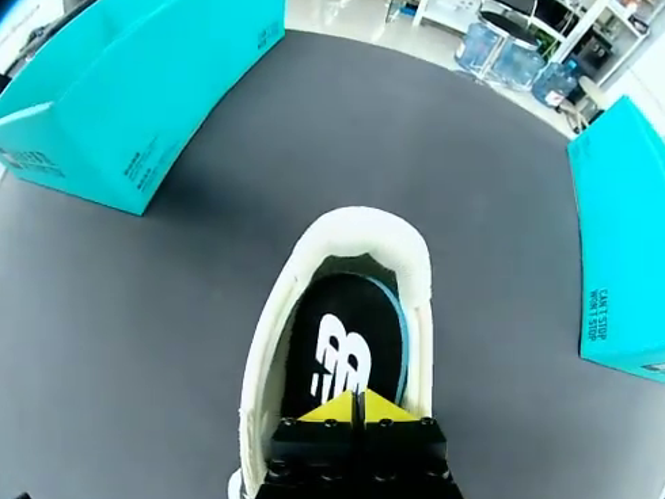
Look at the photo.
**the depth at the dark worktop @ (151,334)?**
Around 17.6 cm.

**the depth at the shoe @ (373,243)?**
Around 8.8 cm.

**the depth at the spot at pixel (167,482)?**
Around 13.4 cm.

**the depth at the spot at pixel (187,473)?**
Around 14.0 cm.

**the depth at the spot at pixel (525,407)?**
Around 17.2 cm.

